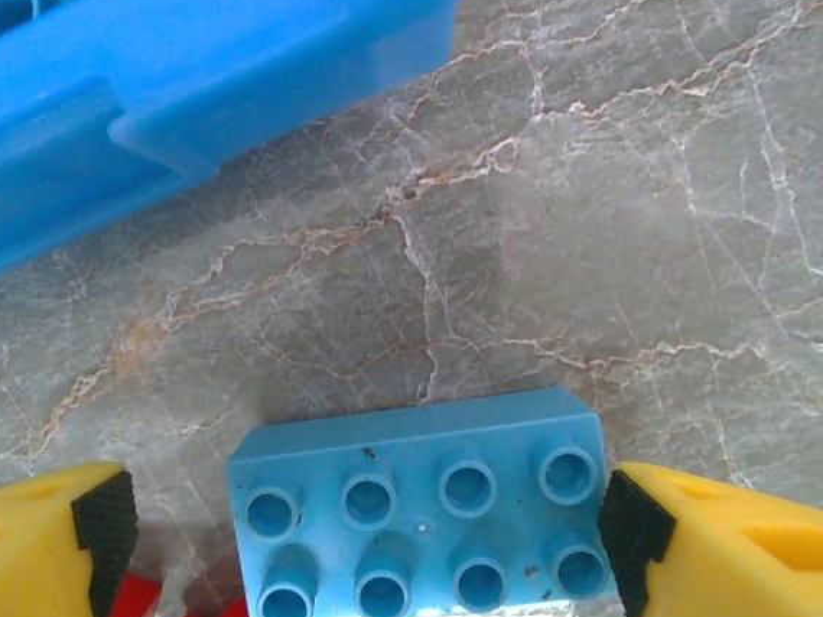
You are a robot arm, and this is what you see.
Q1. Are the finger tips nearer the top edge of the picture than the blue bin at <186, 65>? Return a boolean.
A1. false

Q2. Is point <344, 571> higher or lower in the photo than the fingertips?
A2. lower

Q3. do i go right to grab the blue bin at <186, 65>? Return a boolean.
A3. false

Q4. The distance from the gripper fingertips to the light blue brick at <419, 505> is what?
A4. 1.0 cm

